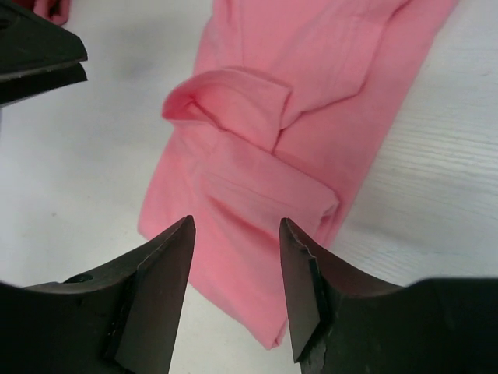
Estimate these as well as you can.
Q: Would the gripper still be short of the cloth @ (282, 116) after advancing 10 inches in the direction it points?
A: No
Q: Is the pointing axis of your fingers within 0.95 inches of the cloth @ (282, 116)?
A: No
